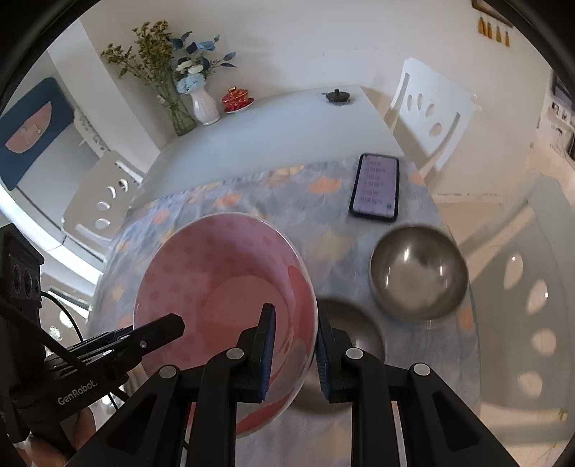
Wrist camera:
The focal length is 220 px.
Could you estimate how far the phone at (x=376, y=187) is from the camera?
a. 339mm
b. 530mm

a

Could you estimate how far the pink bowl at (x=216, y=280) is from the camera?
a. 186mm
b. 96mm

a

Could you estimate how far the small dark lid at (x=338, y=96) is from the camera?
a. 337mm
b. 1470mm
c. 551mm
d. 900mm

c

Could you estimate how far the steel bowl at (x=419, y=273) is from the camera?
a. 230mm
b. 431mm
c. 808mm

a

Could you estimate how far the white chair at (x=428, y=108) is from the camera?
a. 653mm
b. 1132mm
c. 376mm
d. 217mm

c

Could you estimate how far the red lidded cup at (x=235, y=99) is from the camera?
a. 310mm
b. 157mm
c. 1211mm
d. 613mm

d

